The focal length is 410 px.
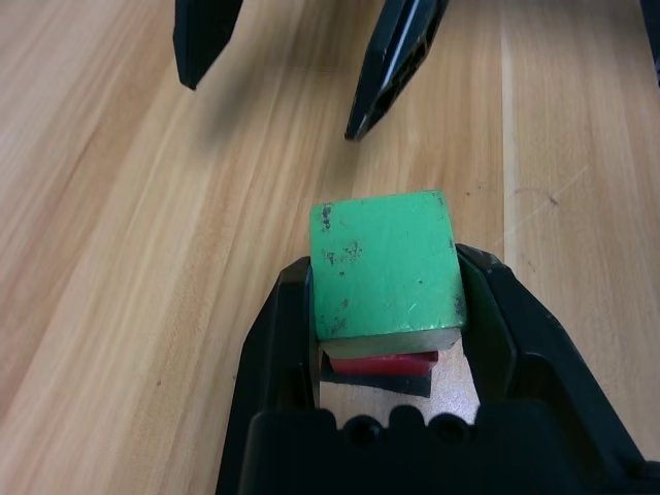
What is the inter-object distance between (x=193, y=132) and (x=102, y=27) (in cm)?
12.1

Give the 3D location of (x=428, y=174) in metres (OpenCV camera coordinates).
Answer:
(0.055, -0.042, 0.227)

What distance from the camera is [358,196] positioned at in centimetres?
22.4

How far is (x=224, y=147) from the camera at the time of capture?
0.803 ft

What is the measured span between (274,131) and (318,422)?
211 millimetres

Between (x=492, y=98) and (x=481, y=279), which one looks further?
(x=492, y=98)

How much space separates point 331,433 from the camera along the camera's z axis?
2.41 inches

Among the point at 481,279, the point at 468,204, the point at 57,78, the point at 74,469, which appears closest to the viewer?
the point at 481,279

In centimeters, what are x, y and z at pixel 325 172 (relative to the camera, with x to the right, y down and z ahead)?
(-0.3, -4.4, 23.4)

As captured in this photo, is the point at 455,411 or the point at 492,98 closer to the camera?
the point at 455,411

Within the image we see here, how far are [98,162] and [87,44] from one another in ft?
0.328

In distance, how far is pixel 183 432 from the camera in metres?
0.182

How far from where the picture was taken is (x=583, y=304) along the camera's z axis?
19.6cm

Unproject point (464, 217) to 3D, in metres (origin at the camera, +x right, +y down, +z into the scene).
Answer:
(0.071, -0.018, 0.216)

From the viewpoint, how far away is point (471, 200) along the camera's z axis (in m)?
0.220

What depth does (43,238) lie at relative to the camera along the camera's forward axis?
0.745 ft

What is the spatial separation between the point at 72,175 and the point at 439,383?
9.30 inches

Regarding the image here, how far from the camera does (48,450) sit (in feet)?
0.598

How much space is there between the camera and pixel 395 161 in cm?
23.1

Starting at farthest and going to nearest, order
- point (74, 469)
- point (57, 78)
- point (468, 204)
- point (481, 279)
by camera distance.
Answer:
point (57, 78), point (468, 204), point (74, 469), point (481, 279)

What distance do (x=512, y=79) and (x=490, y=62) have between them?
0.019 m

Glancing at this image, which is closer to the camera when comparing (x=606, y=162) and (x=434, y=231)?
(x=434, y=231)

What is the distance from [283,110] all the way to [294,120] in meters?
0.010
